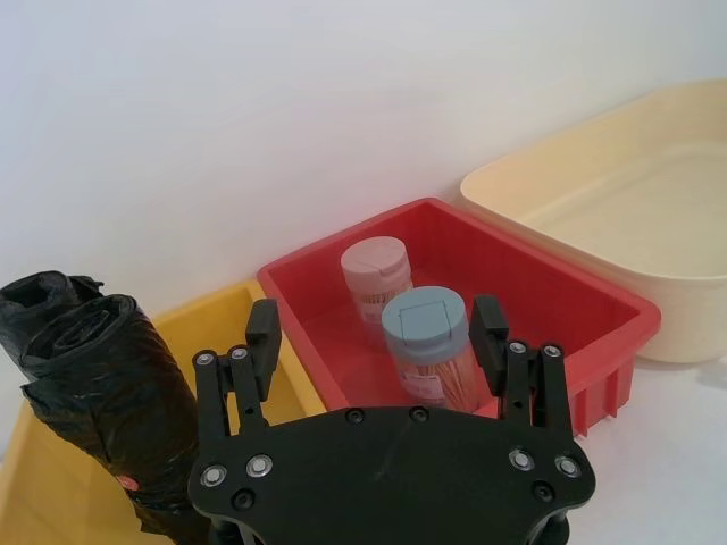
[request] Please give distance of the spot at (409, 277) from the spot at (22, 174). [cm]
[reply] about 27.7 cm
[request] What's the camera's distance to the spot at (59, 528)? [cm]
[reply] about 28.2 cm
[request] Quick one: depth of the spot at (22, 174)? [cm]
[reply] about 29.1 cm
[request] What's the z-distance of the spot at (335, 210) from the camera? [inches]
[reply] about 16.2 in
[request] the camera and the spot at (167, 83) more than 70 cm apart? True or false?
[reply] false
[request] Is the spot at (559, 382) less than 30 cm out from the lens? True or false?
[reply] true
